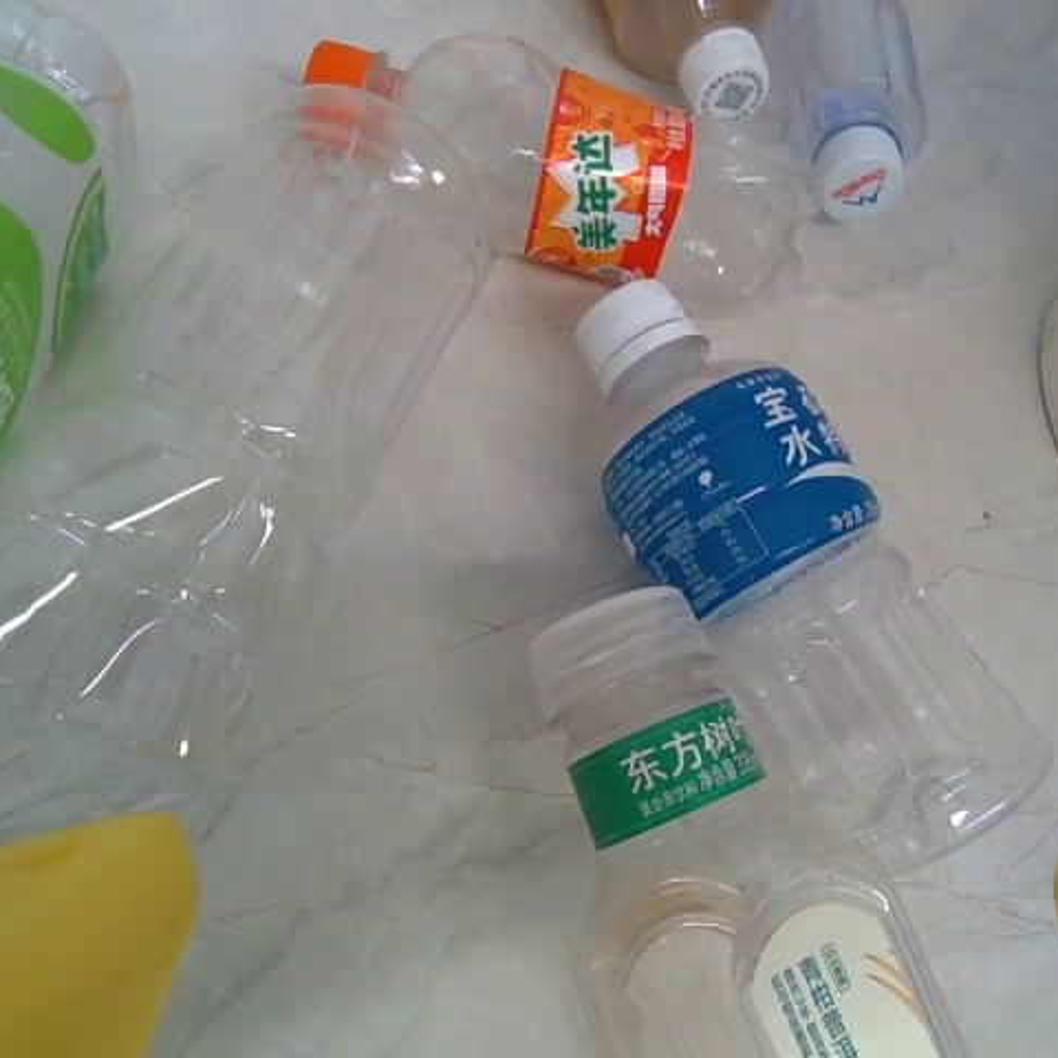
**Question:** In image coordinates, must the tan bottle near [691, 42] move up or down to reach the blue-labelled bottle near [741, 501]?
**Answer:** down

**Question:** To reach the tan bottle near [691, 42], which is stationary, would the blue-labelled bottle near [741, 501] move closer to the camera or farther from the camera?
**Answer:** farther

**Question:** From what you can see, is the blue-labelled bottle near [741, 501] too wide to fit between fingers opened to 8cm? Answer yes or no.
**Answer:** no

